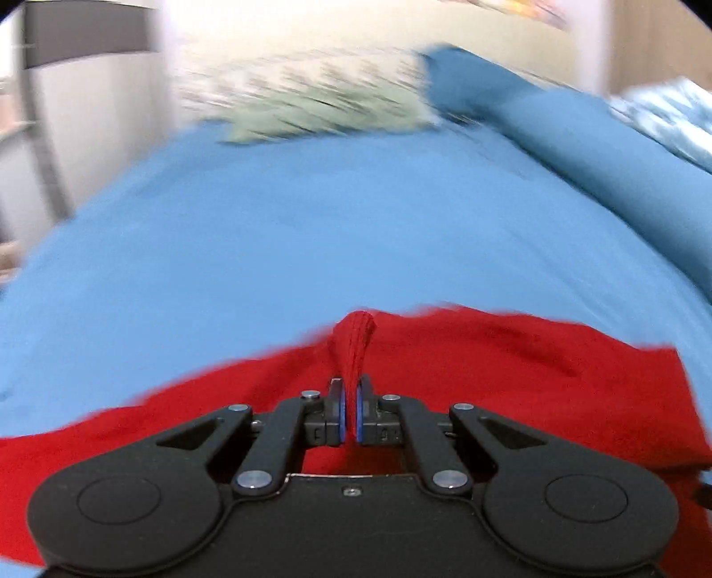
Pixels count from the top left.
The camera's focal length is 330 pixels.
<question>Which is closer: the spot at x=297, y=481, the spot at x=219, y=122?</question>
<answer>The spot at x=297, y=481.</answer>
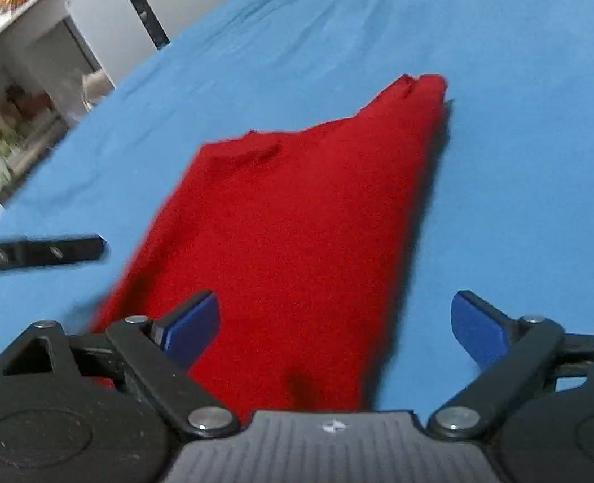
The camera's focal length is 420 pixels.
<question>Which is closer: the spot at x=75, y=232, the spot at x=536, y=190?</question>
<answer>The spot at x=536, y=190.</answer>
